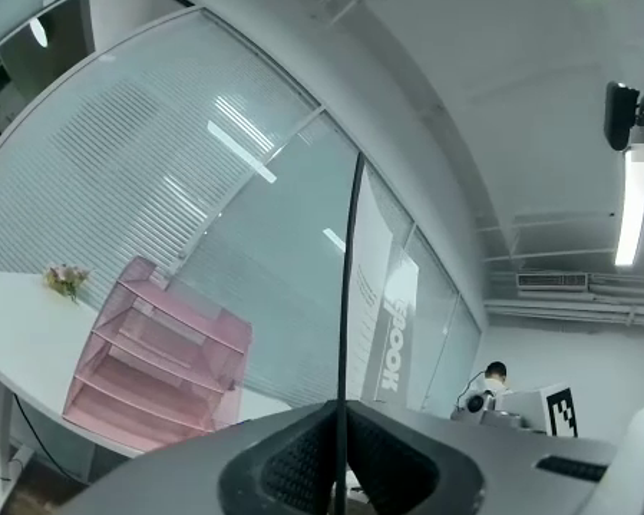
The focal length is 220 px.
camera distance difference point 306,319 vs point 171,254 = 297 mm
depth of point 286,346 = 1001 mm
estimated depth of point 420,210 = 1738 mm
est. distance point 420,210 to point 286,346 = 1519 mm
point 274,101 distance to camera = 1115 mm
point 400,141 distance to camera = 1691 mm
